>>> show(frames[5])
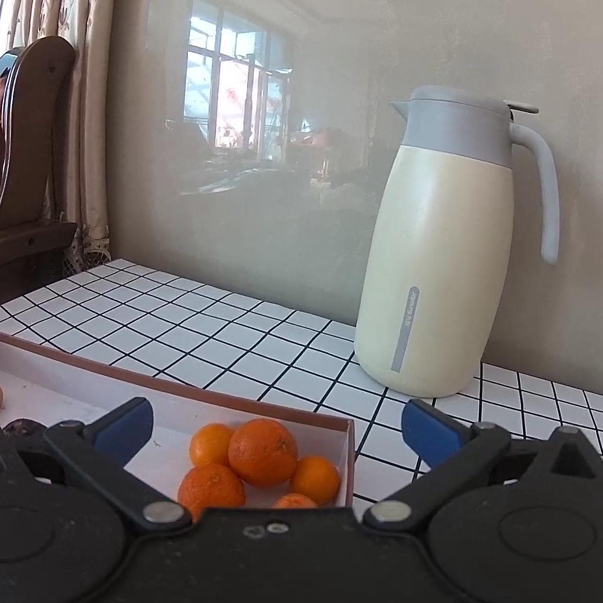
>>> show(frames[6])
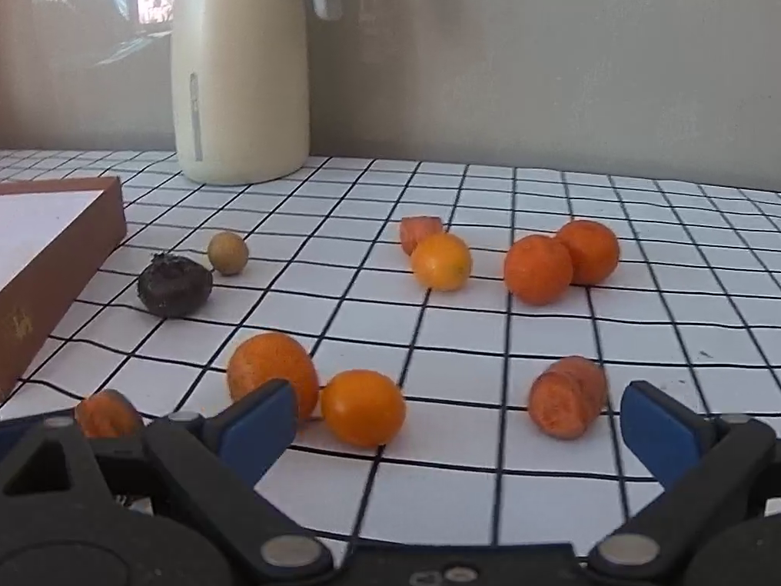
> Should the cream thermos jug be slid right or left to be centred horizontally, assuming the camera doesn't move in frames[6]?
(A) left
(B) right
B
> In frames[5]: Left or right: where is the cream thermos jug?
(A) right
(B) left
A
